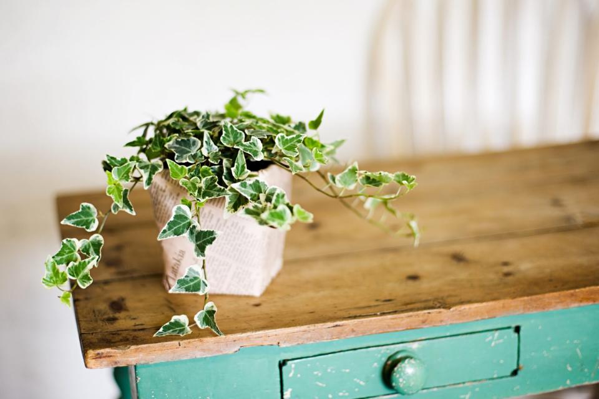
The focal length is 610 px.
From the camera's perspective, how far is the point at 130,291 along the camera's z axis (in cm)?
85

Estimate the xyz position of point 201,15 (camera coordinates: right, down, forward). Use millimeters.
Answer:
(-256, -482, 1603)

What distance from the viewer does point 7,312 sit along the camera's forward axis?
65.4 inches

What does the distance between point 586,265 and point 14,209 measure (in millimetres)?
1376

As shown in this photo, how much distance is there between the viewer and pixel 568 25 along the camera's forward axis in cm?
172

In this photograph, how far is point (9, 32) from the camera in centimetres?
149

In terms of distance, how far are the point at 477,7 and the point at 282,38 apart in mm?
525

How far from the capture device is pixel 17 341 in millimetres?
1691

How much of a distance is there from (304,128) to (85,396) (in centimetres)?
134

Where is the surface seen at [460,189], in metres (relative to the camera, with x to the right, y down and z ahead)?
(0.31, -0.02, 1.19)

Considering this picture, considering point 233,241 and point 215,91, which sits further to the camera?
point 215,91

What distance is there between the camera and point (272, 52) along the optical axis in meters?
1.68

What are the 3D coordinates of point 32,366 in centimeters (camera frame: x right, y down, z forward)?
(-75, 47, 172)

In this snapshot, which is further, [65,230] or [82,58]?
[82,58]

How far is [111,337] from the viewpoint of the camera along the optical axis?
726mm

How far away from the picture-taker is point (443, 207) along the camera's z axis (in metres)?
1.11

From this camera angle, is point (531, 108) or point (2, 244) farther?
point (531, 108)

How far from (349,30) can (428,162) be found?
1.92 ft

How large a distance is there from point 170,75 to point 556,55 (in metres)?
1.06

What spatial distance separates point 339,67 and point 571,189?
2.60ft

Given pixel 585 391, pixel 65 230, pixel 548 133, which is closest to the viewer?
pixel 65 230

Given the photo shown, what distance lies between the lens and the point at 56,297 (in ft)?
5.39

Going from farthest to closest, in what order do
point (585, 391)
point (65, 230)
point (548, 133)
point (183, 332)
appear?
point (548, 133)
point (585, 391)
point (65, 230)
point (183, 332)
